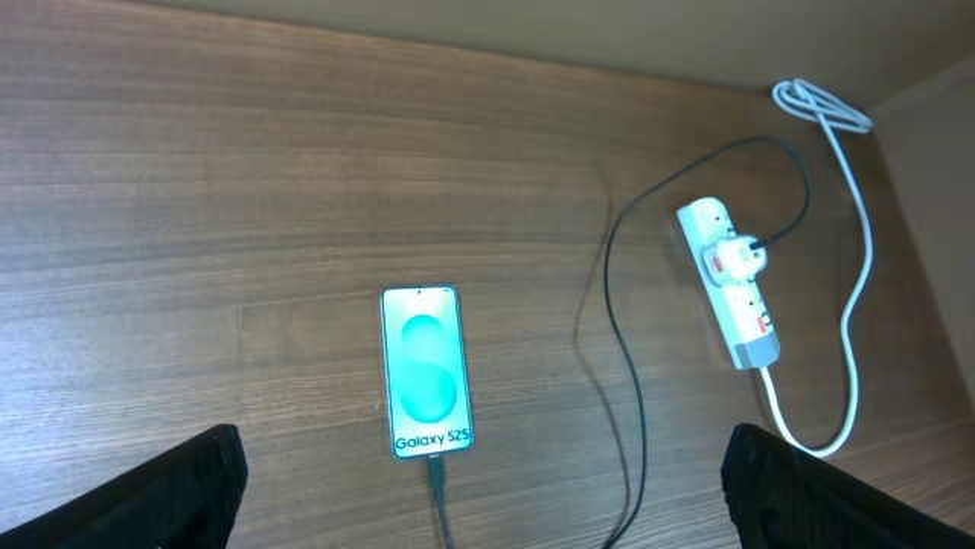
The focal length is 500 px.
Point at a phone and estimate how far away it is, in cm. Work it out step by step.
Pixel: (428, 394)
Edges: (419, 287), (433, 453)
Size in pixels = √((433 − 419)² + (453 − 287)²) = 167 px
True size ≈ 14.5 cm
Depth = focal length × true size / size in pixels = 500 × 14.5 / 167 = 43.4 cm
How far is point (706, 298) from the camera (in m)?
0.589
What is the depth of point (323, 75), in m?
0.487
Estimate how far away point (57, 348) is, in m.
0.351
